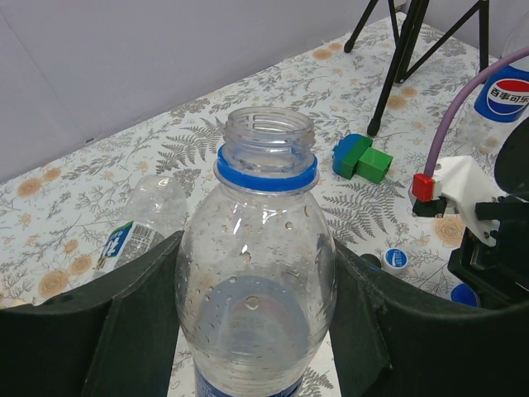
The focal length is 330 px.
Operator: If the green block near (374, 163) tows the blue cap near (461, 294) behind it, which way is the pair heading in the image, right or left?
Robot: left
Operator: If a detector's box slid from the bottle near (256, 289) onto the green block near (374, 163) by mistake, did it slide left or right?
Robot: right
Operator: Suppose the bottle near (256, 289) were placed in the green block near (374, 163)'s spot. Would it appear larger in the camera image than it does now?
Robot: no
Operator: Would swinging the camera left bring the blue cap near (461, 294) closer to the middle of the image?
Robot: no
Operator: A scanner reads this picture one horizontal line at a time, beginning with the bottom line. Which of the bottle near (256, 289) or the green block near (374, 163) does it reach first?
Robot: the bottle
Operator: In the OpenGL convention, where the camera looks down the negative z axis, which object has a z value nearer to zero, the bottle near (256, 289) or the green block near (374, 163)?
Robot: the bottle
